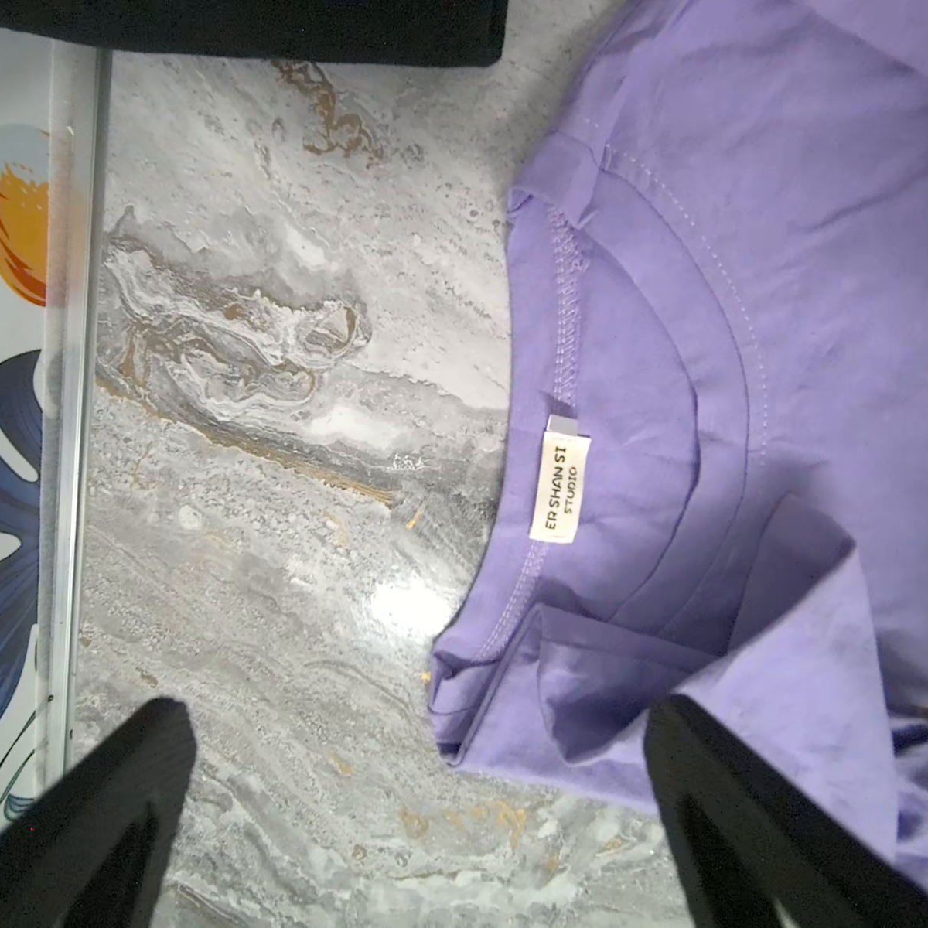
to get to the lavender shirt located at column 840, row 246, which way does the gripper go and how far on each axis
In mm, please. 135 mm to the right / 64 mm up / 111 mm forward
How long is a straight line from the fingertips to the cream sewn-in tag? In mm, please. about 121 mm
